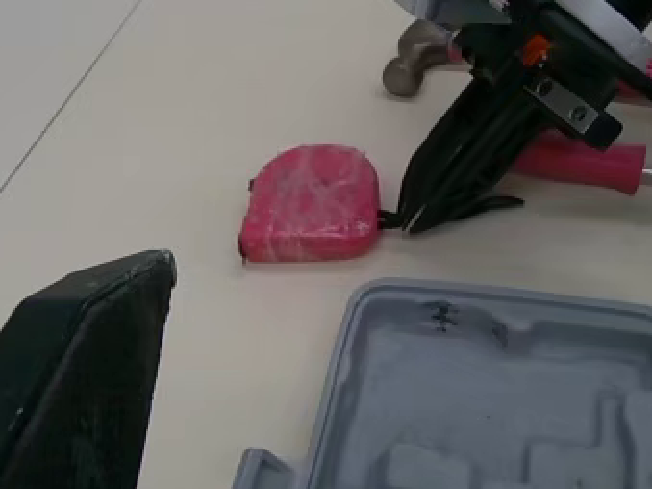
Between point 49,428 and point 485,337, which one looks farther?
point 485,337

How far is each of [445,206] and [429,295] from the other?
0.05 metres

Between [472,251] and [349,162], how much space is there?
0.219 ft

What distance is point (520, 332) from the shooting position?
0.899 feet

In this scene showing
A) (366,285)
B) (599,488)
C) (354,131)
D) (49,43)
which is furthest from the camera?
(49,43)

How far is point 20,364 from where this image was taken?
0.07m

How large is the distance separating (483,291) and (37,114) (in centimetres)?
28.1

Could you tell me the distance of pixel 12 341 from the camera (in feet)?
0.24

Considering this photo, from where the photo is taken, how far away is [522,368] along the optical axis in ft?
0.89

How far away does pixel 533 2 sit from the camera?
0.23 meters

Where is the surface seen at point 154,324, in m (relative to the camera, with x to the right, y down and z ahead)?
(-0.021, 0.010, 0.096)

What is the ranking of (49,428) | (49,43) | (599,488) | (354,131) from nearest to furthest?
(49,428) < (599,488) < (354,131) < (49,43)

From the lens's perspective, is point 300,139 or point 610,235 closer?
point 610,235

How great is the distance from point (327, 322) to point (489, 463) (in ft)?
0.28

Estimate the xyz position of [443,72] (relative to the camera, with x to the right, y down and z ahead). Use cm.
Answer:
(6.1, -9.0, 38.9)

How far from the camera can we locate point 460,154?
296 millimetres

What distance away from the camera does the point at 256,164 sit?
37.2cm

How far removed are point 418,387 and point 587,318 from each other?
6.6cm

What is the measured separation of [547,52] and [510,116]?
0.103 feet

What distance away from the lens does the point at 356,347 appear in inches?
11.12

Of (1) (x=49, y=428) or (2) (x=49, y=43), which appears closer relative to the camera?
(1) (x=49, y=428)

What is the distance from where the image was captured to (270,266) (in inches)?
12.99

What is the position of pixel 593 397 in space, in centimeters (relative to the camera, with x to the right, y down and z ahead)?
(9.2, 5.3, 25.9)
